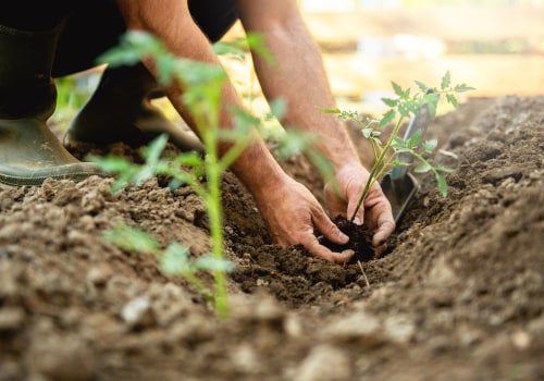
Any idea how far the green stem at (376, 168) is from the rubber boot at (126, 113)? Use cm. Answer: Around 53 centimetres
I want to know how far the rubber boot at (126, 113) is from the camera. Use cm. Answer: Around 169 centimetres
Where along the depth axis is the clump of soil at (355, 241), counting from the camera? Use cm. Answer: Around 134 centimetres
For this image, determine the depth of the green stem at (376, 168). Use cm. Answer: Around 137 centimetres
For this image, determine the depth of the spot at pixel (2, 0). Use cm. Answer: Around 138 centimetres
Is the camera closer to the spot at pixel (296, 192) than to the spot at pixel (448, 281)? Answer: No
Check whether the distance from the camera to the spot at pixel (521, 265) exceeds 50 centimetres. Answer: Yes
